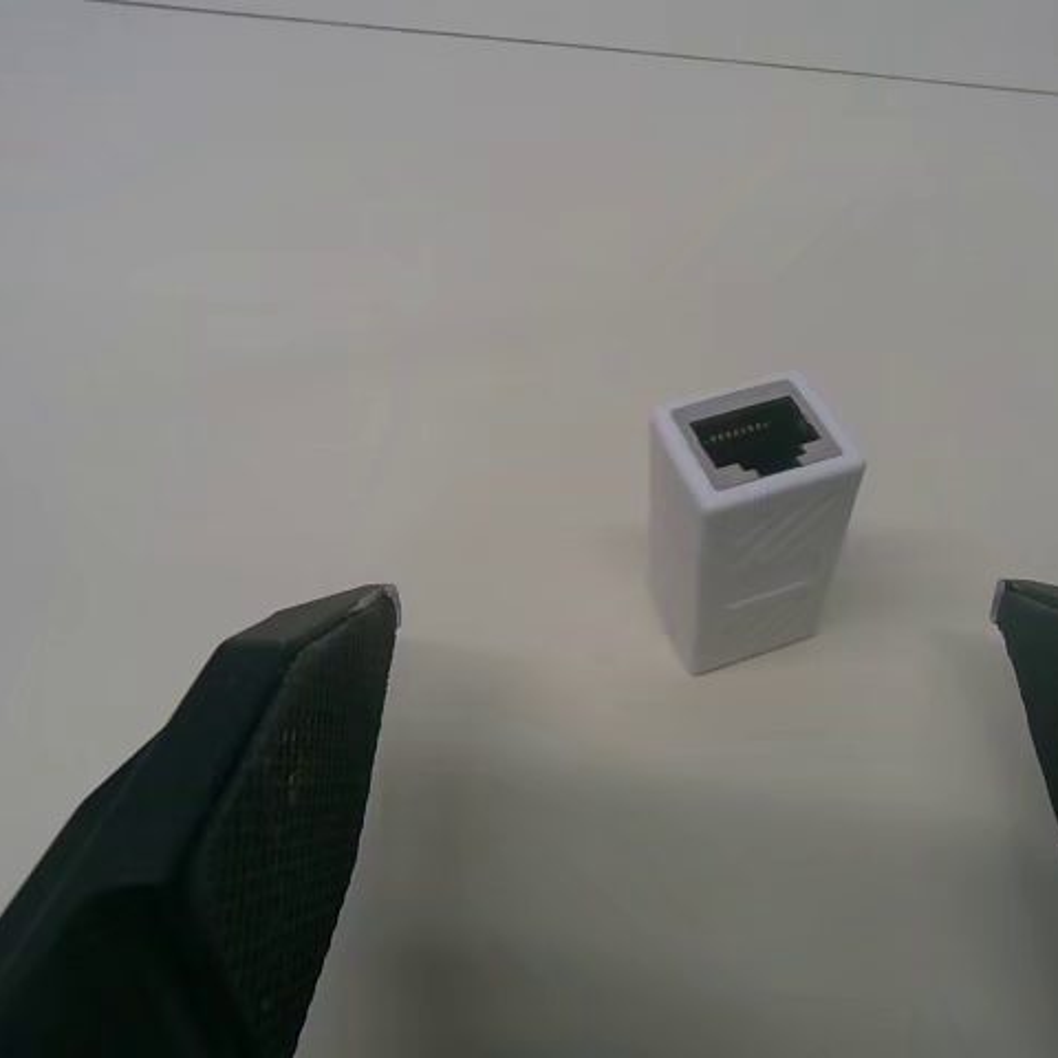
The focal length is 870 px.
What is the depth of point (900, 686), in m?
0.11
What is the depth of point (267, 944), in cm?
6.3
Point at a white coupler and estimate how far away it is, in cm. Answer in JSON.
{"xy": [757, 521], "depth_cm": 9.7}
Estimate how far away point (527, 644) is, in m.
0.12
